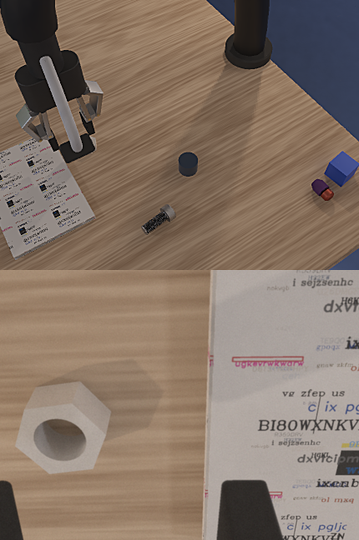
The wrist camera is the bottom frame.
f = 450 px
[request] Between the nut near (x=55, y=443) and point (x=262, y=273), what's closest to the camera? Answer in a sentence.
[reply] In the comparison between the nut near (x=55, y=443) and point (x=262, y=273), the closer to the camera is point (x=262, y=273).
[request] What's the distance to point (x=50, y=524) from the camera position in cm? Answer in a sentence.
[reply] The estimated depth of point (x=50, y=524) from the camera is 18.1 centimeters.
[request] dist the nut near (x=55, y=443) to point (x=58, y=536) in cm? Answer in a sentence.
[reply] From the nut near (x=55, y=443) to point (x=58, y=536) it is 5.3 centimeters.
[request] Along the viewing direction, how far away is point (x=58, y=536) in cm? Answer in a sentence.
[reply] The distance between the lens and point (x=58, y=536) is 18.5 centimeters.
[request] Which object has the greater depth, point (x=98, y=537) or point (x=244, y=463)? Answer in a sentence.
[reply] From the camera's viewpoint, the farther of point (x=98, y=537) and point (x=244, y=463) is point (x=98, y=537).
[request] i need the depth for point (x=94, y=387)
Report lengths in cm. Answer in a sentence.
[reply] The camera is separated from point (x=94, y=387) by 14.7 centimeters.
